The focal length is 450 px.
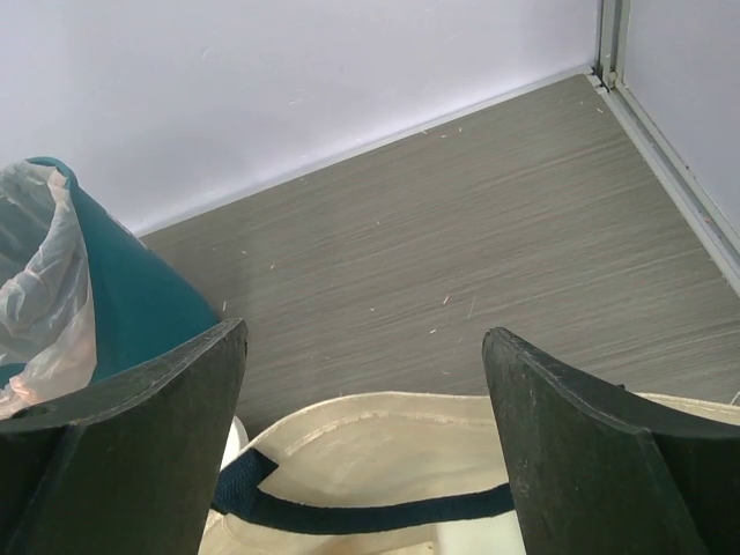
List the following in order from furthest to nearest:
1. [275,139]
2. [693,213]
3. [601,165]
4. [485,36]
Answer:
1. [275,139]
2. [485,36]
3. [601,165]
4. [693,213]

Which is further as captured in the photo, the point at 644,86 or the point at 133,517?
the point at 644,86

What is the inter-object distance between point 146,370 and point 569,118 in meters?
0.637

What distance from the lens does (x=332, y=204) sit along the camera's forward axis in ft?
2.189

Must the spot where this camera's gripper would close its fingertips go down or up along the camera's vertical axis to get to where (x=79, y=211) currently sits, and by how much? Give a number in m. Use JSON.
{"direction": "up", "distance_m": 0.075}

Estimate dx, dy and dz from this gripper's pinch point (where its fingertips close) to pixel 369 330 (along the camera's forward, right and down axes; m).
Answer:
(0.383, 0.000, 0.044)

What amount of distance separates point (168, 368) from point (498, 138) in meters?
0.607

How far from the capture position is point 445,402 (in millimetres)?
222

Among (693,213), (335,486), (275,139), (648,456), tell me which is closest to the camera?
(648,456)

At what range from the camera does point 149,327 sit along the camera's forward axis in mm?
460

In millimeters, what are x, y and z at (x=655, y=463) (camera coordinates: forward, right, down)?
(59, 37, 25)

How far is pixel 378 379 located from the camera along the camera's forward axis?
495 mm

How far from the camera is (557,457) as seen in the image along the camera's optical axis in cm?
9.0

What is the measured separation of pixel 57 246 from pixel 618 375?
1.625 feet

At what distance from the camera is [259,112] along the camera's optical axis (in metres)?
0.672

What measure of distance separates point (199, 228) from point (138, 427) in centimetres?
71.5

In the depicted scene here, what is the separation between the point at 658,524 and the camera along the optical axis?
2.45 inches

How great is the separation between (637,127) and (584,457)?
0.605 metres

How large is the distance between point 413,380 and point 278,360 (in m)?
0.175

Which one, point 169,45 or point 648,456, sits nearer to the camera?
point 648,456

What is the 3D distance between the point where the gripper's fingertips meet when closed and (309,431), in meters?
0.098

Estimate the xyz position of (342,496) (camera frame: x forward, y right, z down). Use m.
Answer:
(0.266, -0.017, 0.130)

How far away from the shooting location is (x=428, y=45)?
61.6 cm

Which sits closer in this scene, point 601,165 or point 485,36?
point 601,165

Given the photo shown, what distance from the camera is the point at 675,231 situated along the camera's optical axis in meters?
0.472

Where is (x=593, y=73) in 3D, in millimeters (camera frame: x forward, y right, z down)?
(644, 319, -292)

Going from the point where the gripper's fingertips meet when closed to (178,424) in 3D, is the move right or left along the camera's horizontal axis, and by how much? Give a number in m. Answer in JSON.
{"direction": "left", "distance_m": 0.039}
